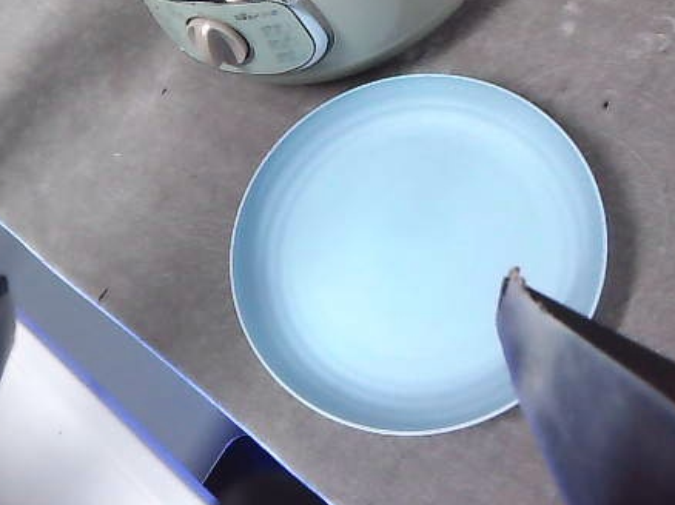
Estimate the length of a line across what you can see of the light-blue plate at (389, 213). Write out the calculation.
True span ~ 20.0 cm
Edge pixels: (294, 393), (536, 108)
Apparent span = sqrt((536 - 294)**2 + (393 - 108)**2) = 374 px
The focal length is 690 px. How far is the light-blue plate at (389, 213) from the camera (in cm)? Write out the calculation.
Depth = focal length * true span / apparent span = 690 * 20.0 / 374 = 36.9 cm
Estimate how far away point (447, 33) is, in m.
0.444
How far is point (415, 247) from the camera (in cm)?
38.7
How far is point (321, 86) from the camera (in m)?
0.468
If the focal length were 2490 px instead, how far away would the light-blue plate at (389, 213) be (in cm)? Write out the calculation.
Depth = focal length * true span / apparent span = 2490 * 20.0 / 374 = 133.2 cm
